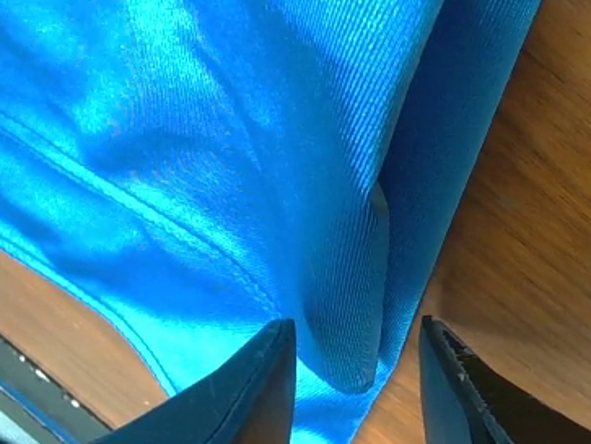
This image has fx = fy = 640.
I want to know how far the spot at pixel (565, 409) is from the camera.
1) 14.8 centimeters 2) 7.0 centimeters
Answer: 1) 14.8 centimeters
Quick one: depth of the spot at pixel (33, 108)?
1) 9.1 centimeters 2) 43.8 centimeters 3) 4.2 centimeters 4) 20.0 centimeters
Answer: 4) 20.0 centimeters
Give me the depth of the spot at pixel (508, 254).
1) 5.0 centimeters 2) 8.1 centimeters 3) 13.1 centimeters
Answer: 3) 13.1 centimeters
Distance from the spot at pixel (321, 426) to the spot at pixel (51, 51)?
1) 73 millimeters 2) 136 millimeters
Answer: 2) 136 millimeters
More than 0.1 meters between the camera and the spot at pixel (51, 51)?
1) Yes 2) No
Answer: 1) Yes
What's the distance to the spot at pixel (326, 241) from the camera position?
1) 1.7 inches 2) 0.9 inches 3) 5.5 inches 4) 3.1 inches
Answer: 3) 5.5 inches
